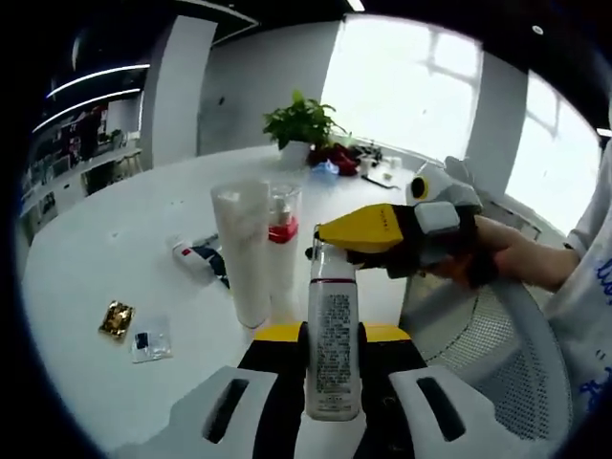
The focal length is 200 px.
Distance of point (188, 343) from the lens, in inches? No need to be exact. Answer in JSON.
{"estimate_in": 7}

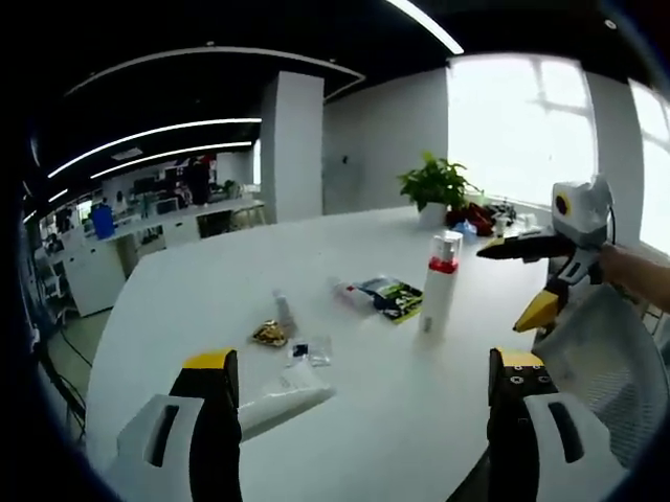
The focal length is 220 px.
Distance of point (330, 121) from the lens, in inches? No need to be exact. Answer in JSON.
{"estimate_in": 127}

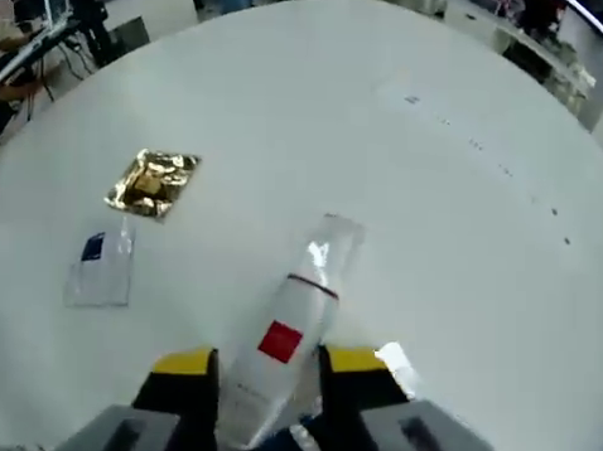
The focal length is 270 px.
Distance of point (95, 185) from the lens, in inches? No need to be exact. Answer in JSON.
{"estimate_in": 7}

